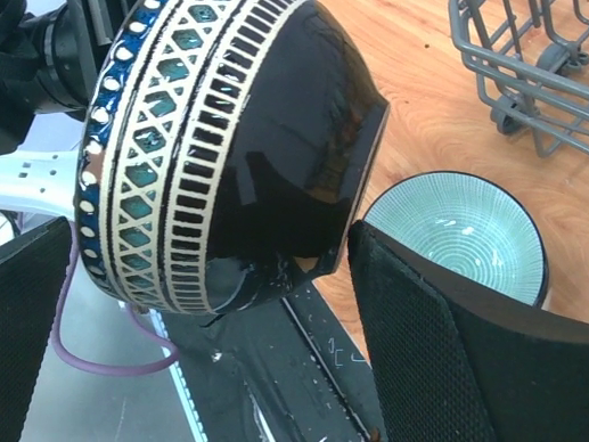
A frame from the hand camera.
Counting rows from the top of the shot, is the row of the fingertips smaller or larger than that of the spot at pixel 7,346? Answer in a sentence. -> The row number is smaller for the fingertips.
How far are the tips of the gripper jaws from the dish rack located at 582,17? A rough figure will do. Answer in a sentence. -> The dish rack located at 582,17 lies roughly 41cm from the fingertips.
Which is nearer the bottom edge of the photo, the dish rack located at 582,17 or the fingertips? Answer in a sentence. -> The fingertips are nearer the bottom of the photo than the dish rack located at 582,17.
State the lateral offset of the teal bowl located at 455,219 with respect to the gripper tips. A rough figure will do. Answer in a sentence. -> To line the gripper up with the teal bowl located at 455,219, it needs to move 16cm to the right.
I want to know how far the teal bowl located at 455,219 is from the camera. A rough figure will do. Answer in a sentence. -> Looking through the camera, the teal bowl located at 455,219 is about 33cm away.
